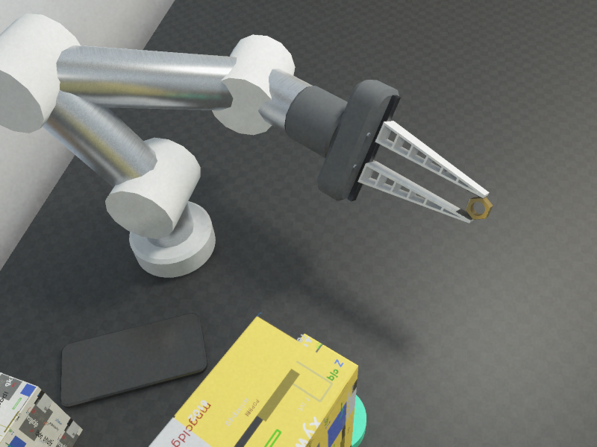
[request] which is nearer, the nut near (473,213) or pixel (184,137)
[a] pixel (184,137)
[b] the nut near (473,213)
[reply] b
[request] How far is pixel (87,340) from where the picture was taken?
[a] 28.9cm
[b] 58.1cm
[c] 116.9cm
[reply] b
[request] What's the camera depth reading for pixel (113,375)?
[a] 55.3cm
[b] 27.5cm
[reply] a
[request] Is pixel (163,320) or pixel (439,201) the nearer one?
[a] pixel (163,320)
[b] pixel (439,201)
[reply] b
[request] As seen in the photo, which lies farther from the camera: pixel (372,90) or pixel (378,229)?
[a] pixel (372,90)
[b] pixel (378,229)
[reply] b
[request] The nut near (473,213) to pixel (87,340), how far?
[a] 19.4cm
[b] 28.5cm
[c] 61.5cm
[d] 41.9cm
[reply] d
